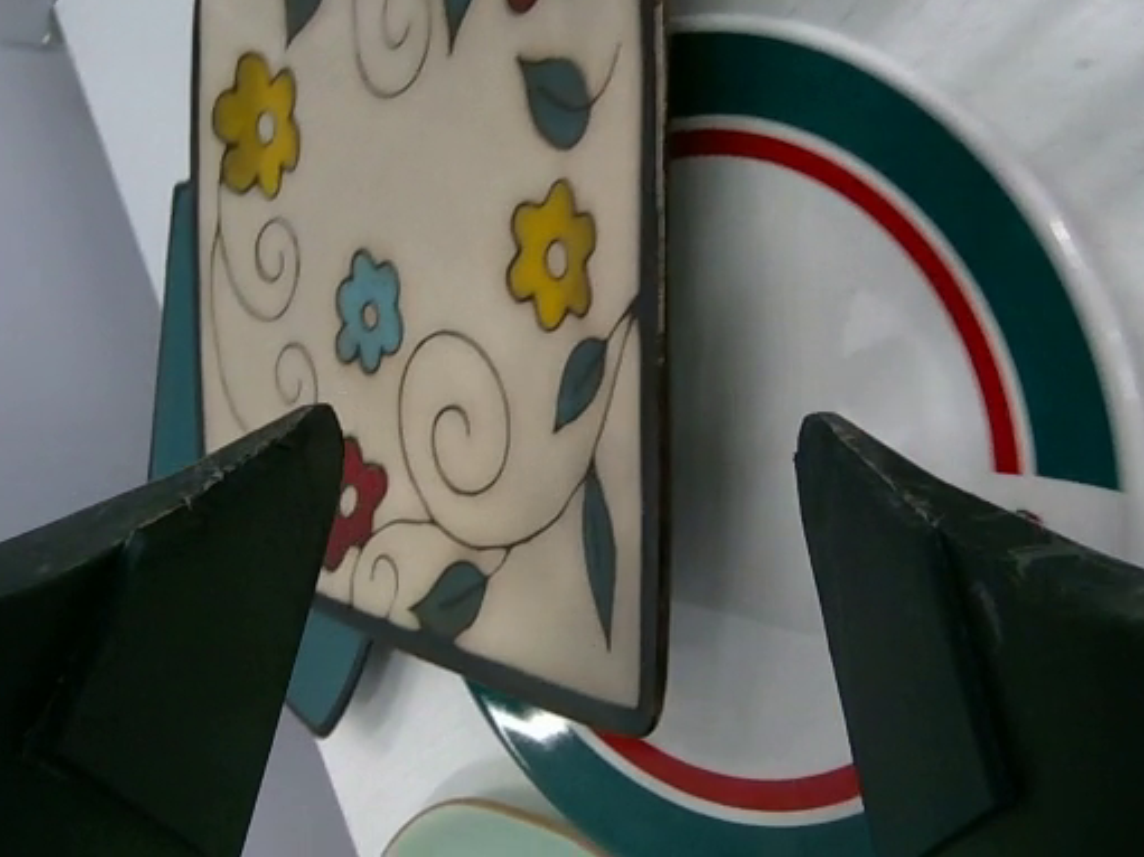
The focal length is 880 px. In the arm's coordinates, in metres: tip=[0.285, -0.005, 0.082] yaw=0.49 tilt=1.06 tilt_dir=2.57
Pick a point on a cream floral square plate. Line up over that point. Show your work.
Cream floral square plate: at (426, 121)
Going straight down, the gripper lands at: (771, 400)
Gap right in the image ≈ -0.089 m
Gap up in the image ≈ 0.071 m
Image right, in the arm's axes = (cos(yaw), sin(yaw)) = (cos(0.49), sin(0.49)) = (0.882, 0.471)
Image up, in the arm's axes = (-sin(yaw), cos(yaw)) = (-0.471, 0.882)
Move = gap right * image right + gap up * image up = -0.089 * (0.882, 0.471) + 0.071 * (-0.471, 0.882) = (-0.112, 0.021) m
Target = tip + move = (0.285, -0.005) + (-0.112, 0.021) = (0.173, 0.016) m
Distance to move = sqrt((-0.112)^2 + 0.021^2) = 0.114 m
Lined up before moving (within 0.02 m)? 0.114 >= 0.02, so no
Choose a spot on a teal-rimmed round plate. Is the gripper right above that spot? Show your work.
Teal-rimmed round plate: at (874, 267)
Going straight down, the gripper lands at: (771, 400)
Gap right in the image ≈ 0.026 m
Gap up in the image ≈ 0.029 m
Image right, in the arm's axes = (cos(yaw), sin(yaw)) = (cos(0.49), sin(0.49)) = (0.882, 0.471)
Image up, in the arm's axes = (-sin(yaw), cos(yaw)) = (-0.471, 0.882)
Move = gap right * image right + gap up * image up = 0.026 * (0.882, 0.471) + 0.029 * (-0.471, 0.882) = (0.009, 0.038) m
Target = tip + move = (0.285, -0.005) + (0.009, 0.038) = (0.294, 0.033) m
Distance to move = sqrt(0.009^2 + 0.038^2) = 0.039 m
Lined up (within 0.02 m)? 0.039 >= 0.02, so no
